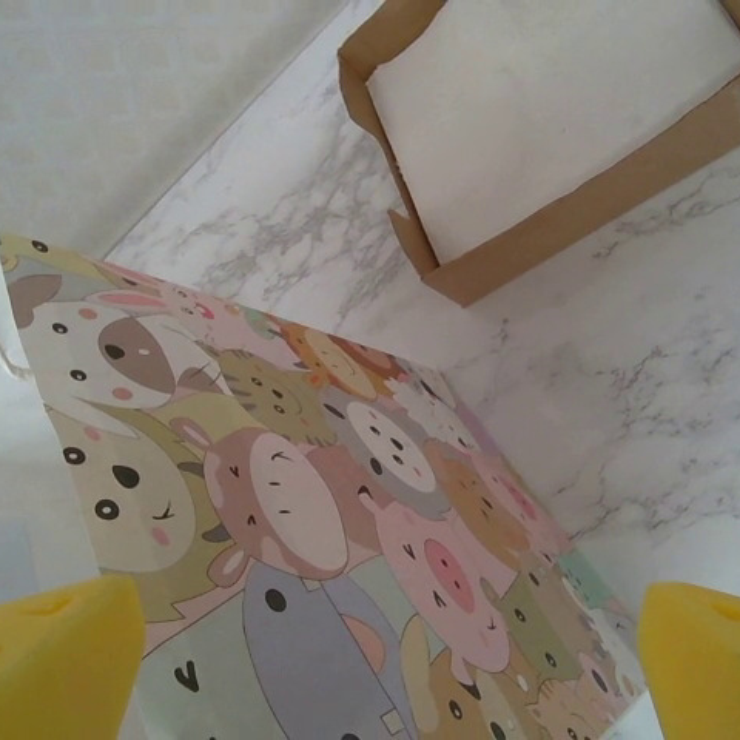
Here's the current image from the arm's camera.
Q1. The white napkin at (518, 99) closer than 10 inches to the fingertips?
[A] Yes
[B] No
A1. B

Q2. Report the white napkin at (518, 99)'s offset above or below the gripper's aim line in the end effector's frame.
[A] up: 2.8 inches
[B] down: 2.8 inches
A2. A

